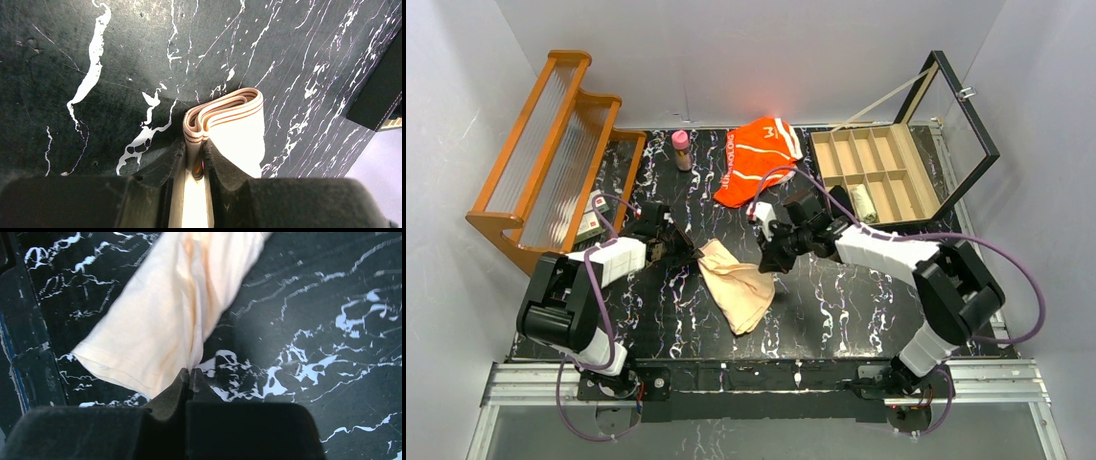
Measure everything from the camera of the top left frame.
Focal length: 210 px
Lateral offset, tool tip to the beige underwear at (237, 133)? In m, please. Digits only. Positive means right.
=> 0.033
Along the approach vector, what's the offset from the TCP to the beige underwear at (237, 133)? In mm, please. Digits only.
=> 9
